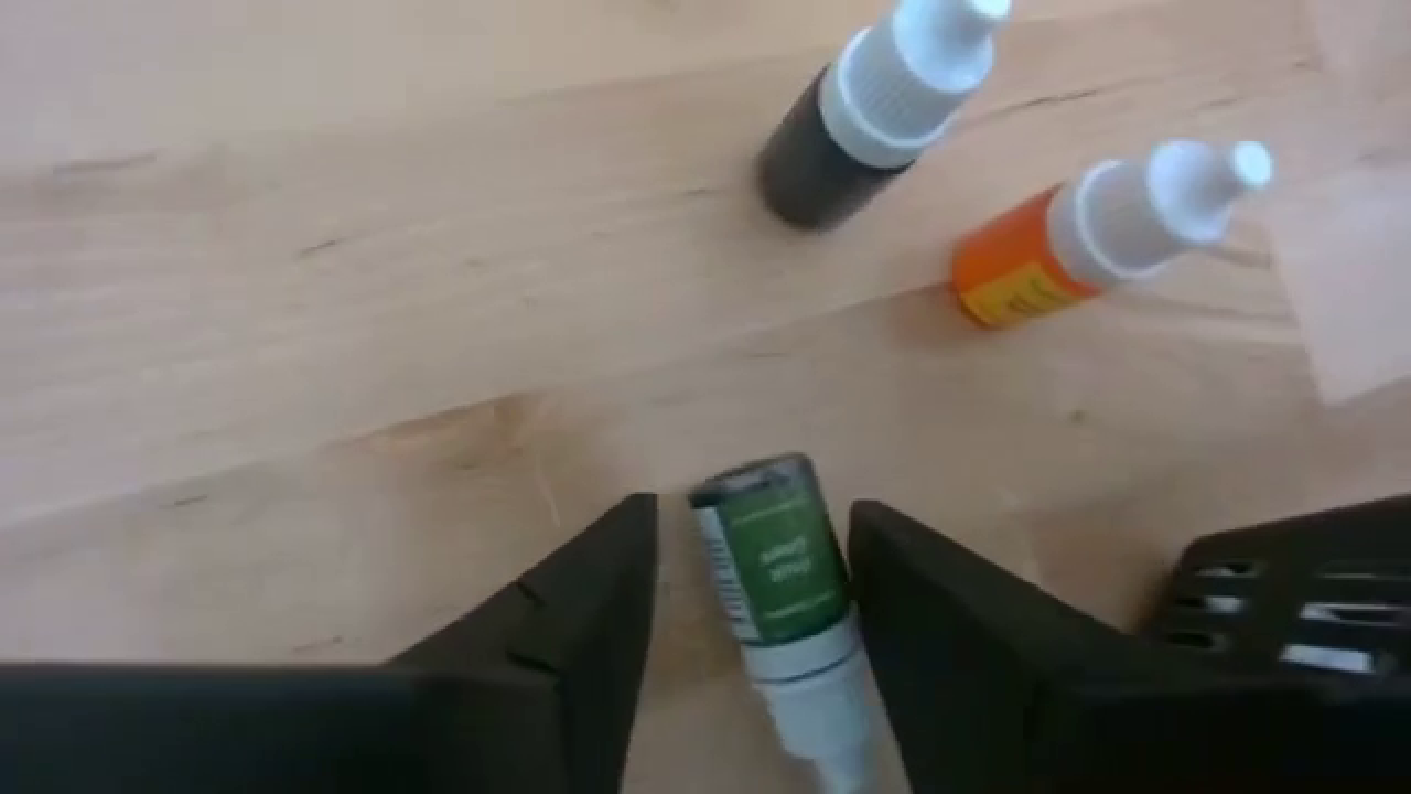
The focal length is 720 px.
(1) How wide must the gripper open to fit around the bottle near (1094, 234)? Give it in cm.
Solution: Around 1.6 cm
